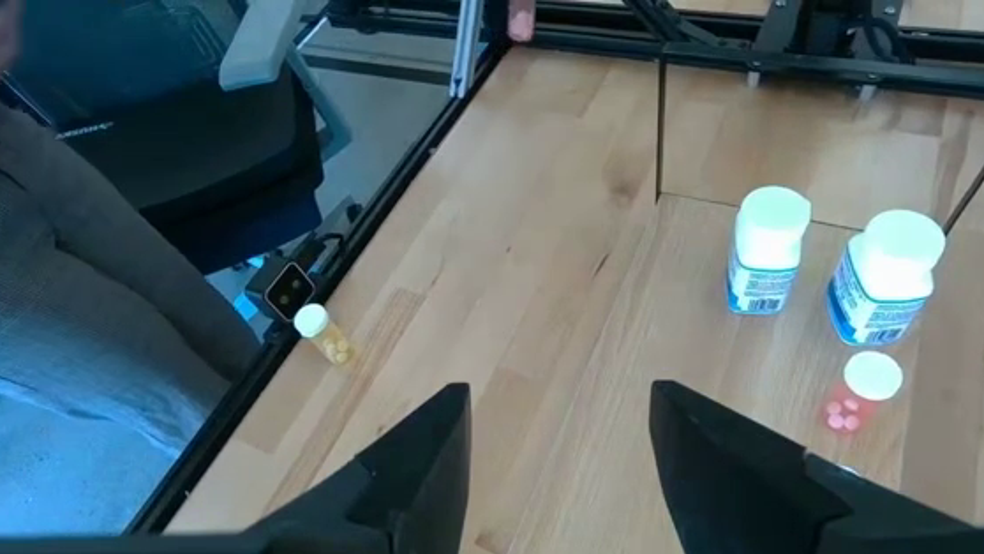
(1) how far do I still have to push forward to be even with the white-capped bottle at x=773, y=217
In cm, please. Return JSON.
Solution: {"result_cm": 24.5}
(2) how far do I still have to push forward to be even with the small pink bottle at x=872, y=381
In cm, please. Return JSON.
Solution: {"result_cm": 17.4}
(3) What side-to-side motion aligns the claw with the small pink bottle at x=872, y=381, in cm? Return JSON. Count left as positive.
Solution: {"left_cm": -18.1}
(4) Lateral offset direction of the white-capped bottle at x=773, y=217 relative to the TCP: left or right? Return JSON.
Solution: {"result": "right"}
